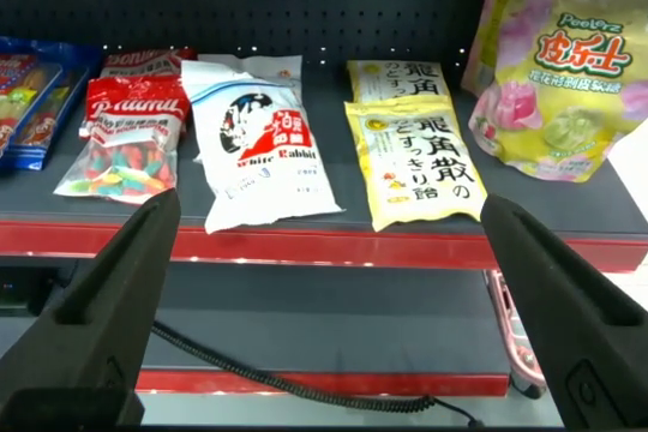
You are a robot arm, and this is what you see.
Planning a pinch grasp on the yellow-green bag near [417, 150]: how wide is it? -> 10.5 centimeters
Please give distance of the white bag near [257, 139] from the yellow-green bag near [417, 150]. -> 14.7 centimeters
